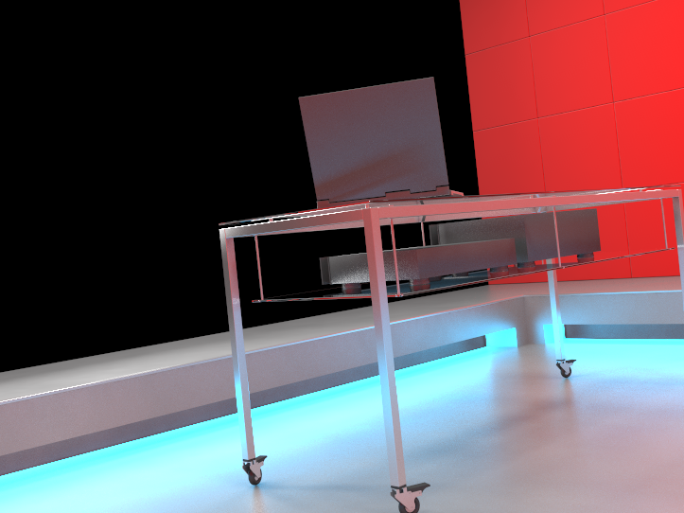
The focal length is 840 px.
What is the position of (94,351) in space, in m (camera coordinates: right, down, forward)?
(-1.03, 0.39, 3.51)

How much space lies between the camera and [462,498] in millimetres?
1918

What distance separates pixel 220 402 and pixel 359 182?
1438 mm

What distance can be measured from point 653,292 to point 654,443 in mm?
1740

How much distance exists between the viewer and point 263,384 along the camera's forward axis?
10.2 ft

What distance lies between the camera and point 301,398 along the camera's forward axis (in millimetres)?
3434

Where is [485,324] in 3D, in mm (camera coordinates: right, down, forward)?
(698, 328, 4069)

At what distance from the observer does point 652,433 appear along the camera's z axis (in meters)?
2.30

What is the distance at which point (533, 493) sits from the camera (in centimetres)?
190

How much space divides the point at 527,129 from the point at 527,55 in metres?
0.45

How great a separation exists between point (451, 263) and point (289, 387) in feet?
4.71

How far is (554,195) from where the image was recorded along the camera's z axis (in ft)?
8.19

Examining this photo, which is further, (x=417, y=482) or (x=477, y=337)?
(x=477, y=337)

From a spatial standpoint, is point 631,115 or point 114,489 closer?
point 114,489

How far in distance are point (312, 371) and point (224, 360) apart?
0.42 meters

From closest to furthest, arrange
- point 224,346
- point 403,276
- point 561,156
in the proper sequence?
1. point 403,276
2. point 224,346
3. point 561,156

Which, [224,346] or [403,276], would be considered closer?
[403,276]

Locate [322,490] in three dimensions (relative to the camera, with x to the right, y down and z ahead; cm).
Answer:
(-5, 58, 210)

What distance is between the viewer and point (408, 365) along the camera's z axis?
396 cm

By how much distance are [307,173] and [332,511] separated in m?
2.68

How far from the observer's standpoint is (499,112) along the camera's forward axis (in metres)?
5.26

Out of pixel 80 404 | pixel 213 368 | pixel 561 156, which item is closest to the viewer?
pixel 80 404

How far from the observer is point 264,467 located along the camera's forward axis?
7.84 feet
